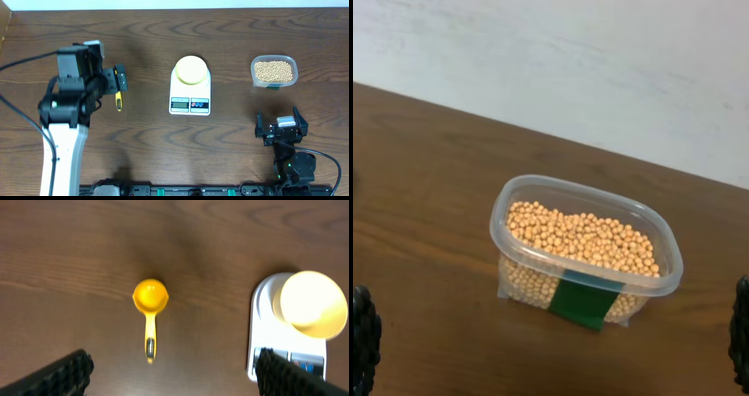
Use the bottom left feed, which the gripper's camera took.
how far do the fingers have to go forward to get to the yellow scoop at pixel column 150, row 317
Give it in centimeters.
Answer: about 22.5 centimeters
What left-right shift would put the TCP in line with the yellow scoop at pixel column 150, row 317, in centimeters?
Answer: left: 5.0 centimeters
